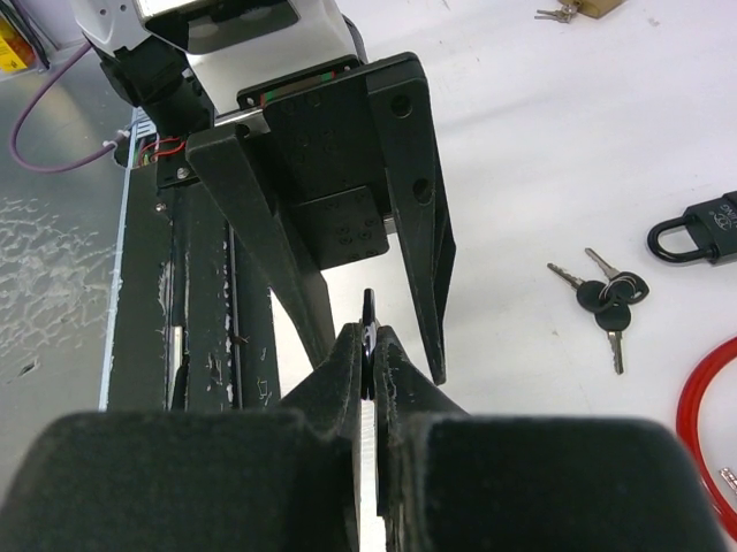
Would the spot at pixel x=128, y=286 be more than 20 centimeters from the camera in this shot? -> Yes.
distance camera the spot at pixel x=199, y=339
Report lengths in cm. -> Looks like 42.7 centimeters.
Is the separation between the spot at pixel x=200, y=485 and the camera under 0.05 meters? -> Yes.
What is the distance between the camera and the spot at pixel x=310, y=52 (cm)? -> About 16.1 centimeters.
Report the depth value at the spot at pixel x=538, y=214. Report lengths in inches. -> 16.8 inches from the camera.
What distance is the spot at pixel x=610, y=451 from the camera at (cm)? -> Estimated at 3.3 centimeters.
